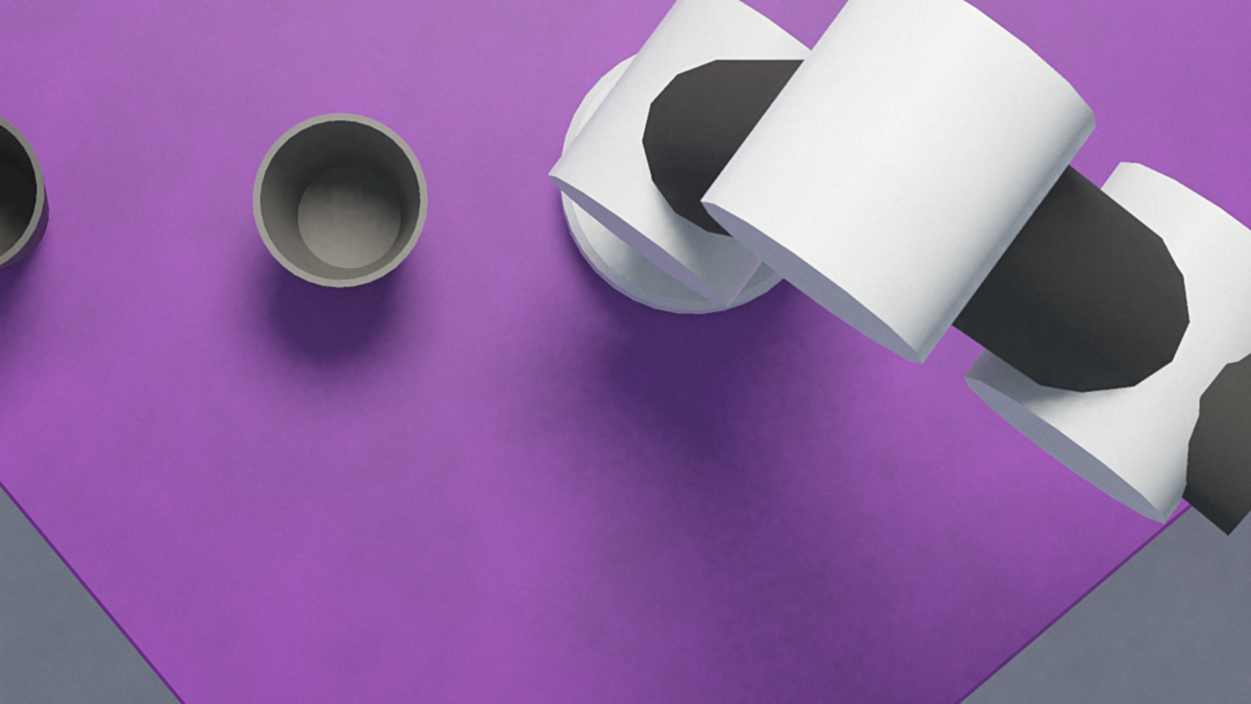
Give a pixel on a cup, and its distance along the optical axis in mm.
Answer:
(340, 199), 1735 mm

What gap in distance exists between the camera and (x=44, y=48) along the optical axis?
173.9cm

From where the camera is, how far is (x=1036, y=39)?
1.751 meters

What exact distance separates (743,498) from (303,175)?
0.806ft

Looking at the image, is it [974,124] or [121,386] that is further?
[121,386]

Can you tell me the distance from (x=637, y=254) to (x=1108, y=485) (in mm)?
337

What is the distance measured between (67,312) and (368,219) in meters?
0.142

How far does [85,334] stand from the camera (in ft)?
5.684

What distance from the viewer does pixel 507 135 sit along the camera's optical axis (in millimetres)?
1742

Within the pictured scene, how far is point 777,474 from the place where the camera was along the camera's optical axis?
173.8 centimetres

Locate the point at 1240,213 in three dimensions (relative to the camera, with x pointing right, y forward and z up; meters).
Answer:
(0.280, 1.749, 0.063)

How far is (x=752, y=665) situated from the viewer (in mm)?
1733

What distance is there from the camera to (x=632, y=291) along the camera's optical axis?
170.8cm

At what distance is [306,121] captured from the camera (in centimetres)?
165.0

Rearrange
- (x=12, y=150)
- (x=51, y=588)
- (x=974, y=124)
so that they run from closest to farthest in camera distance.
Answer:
(x=974, y=124) → (x=12, y=150) → (x=51, y=588)

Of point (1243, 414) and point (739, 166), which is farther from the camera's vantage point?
point (1243, 414)

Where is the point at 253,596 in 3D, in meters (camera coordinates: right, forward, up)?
(-0.168, 1.729, -0.110)

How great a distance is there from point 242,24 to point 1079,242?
54.7 centimetres
